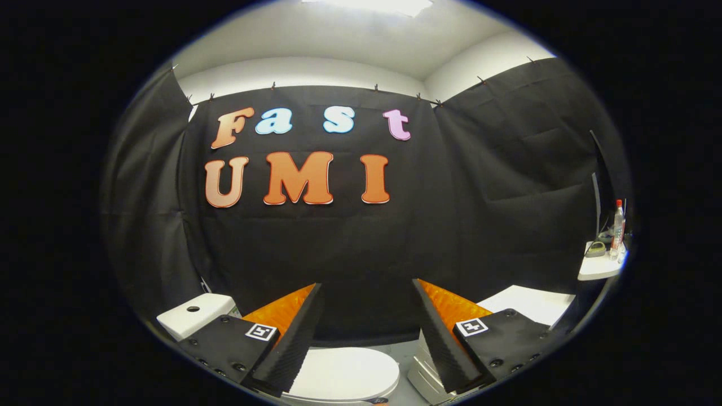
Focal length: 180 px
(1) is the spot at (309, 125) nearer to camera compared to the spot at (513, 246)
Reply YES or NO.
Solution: NO
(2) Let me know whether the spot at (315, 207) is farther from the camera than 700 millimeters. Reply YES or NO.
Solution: YES
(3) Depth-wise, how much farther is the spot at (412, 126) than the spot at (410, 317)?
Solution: 310 millimeters
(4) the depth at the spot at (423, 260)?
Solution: 1052 millimeters
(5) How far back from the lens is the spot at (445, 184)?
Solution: 1186 millimeters
